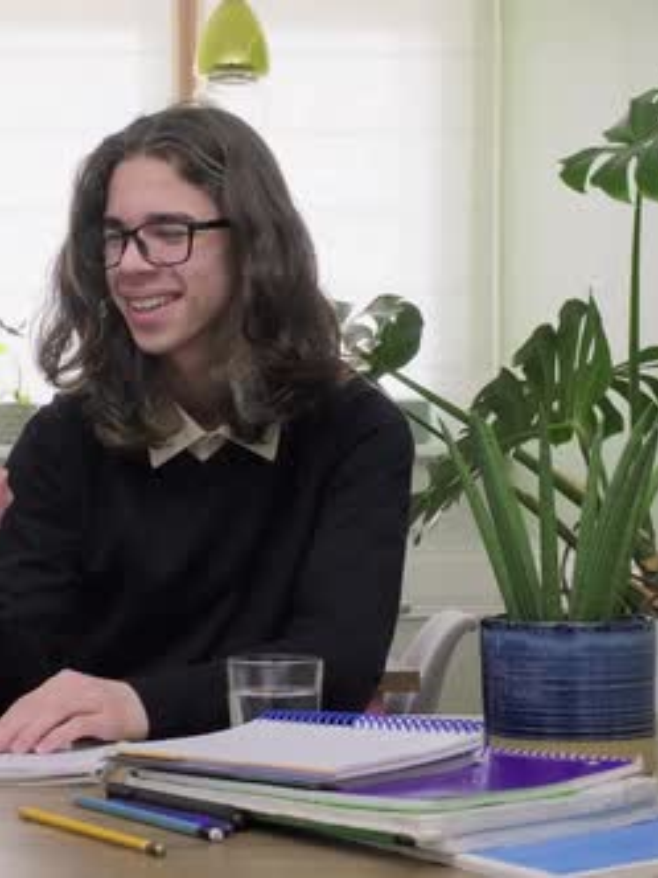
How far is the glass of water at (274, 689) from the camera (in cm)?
130.9
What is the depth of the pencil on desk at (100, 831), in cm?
105.4
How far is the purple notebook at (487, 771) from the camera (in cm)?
106.3
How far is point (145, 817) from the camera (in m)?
1.082
